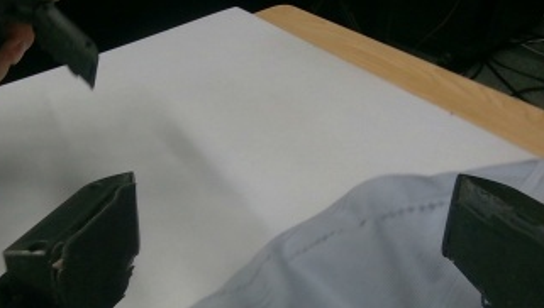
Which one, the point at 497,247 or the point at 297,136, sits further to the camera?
the point at 297,136

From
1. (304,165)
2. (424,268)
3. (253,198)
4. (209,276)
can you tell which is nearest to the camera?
(424,268)

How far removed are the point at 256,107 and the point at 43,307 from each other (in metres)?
0.34

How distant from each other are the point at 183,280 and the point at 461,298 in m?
0.17

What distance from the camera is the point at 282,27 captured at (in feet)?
1.93

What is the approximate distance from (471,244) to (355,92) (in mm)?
333

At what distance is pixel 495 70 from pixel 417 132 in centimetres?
153.7

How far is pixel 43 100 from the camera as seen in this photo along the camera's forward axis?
1.424 ft

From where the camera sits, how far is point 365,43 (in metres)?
0.53

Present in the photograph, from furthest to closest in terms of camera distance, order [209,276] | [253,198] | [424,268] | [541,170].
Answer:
1. [253,198]
2. [209,276]
3. [541,170]
4. [424,268]

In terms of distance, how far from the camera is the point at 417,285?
6.47 inches

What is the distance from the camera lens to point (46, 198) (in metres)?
0.31

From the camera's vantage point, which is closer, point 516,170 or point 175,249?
point 516,170

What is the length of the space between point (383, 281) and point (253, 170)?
175 mm

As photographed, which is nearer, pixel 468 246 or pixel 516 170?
pixel 468 246

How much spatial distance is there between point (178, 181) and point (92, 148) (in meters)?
0.11

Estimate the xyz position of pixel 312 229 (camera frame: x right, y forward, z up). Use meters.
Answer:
(0.021, 0.191, -0.039)

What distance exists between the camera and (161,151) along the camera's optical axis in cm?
34.8

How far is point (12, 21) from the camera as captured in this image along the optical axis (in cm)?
18.4

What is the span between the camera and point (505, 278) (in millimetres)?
75

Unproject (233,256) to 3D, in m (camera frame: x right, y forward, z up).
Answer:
(-0.028, 0.255, -0.072)

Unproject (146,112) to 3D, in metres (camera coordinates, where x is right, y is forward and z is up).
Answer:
(-0.138, 0.401, 0.046)

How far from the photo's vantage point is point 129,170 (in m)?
0.33
